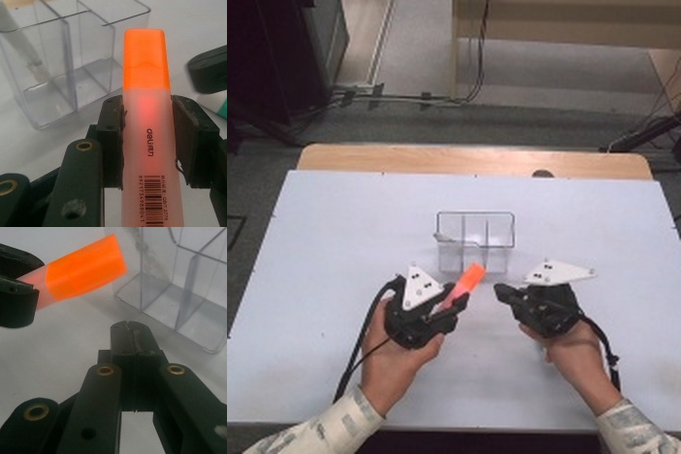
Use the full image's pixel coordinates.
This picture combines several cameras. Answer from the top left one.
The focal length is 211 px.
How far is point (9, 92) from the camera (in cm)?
22.1
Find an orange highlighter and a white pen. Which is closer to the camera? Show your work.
Orange highlighter: pixel (146, 76), depth ≈ 9.3 cm
White pen: pixel (11, 30), depth ≈ 12.1 cm
Comparison: 9.3 < 12.1
Closer to the camera: orange highlighter
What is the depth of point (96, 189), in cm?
5.4
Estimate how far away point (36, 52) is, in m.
0.138
